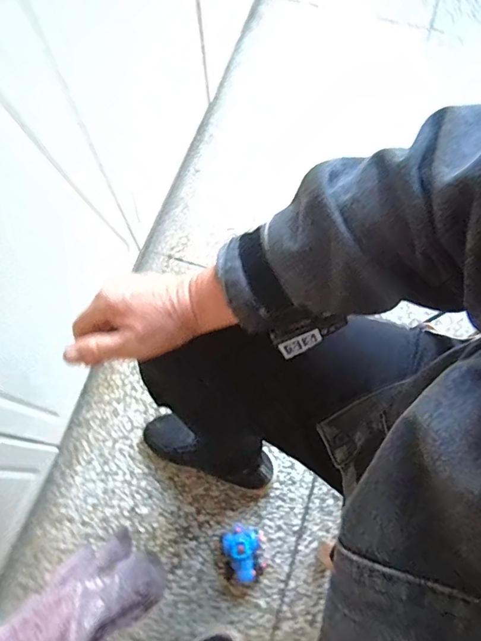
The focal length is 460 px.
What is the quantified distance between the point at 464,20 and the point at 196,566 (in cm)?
168.0

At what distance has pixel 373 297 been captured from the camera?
0.321 meters

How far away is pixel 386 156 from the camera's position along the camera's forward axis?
0.295m

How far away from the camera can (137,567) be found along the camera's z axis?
1.436ft

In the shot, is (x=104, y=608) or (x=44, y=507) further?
(x=44, y=507)

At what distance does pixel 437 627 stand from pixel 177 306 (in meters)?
0.274

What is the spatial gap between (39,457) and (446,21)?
1624 mm

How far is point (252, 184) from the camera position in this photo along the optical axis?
1.134 meters

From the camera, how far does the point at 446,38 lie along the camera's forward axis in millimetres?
1362

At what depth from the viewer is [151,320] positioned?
0.376 meters

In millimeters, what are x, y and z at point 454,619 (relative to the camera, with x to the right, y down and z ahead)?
(78, 109, 167)

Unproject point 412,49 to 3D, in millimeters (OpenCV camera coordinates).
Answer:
(509, -802, 1353)

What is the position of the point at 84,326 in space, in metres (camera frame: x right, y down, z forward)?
(-0.137, 0.005, 0.401)

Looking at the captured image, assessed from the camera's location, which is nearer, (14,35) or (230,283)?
(230,283)

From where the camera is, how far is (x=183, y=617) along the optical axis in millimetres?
817

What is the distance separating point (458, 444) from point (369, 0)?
1.736 meters

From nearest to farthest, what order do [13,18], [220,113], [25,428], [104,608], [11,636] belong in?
[11,636]
[104,608]
[13,18]
[25,428]
[220,113]

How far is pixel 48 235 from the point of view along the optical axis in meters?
0.646

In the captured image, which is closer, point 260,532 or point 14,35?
point 14,35

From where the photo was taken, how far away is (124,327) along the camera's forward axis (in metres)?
0.384

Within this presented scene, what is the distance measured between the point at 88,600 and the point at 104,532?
543 millimetres

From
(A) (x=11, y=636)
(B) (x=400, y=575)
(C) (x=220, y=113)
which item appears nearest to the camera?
(B) (x=400, y=575)

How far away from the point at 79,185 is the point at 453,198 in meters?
0.554
